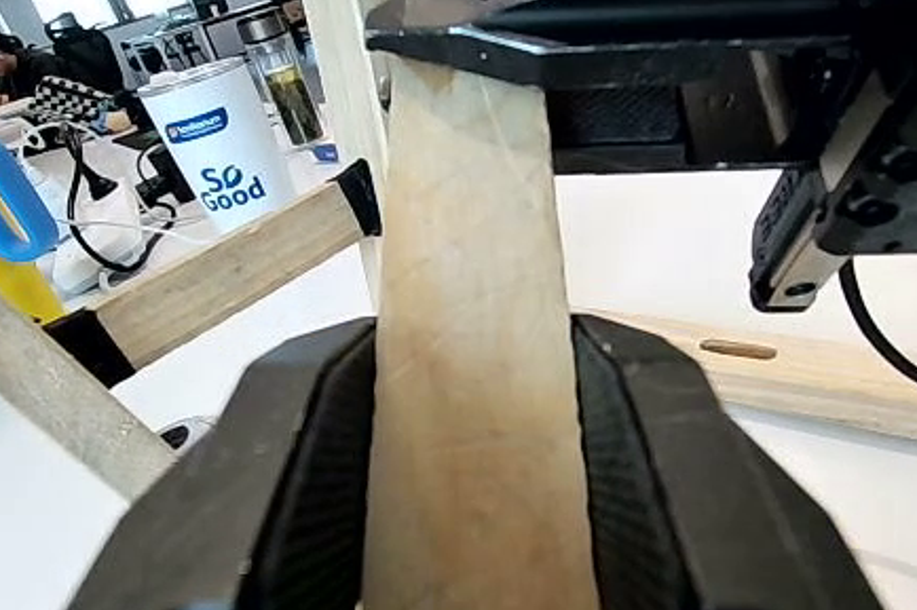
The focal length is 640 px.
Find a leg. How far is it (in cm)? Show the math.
Location: (459, 224)
Opposite edges: (376, 384), (576, 392)
Size in the image = √((576 - 376)² + (392 - 384)²) = 200 px
Physical size ≈ 2.7 cm
Depth = focal length × physical size / size in the image = 640 × 2.7 / 200 = 8.6 cm
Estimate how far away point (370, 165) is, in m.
0.245
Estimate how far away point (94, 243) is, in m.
0.651
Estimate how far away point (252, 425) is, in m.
0.066
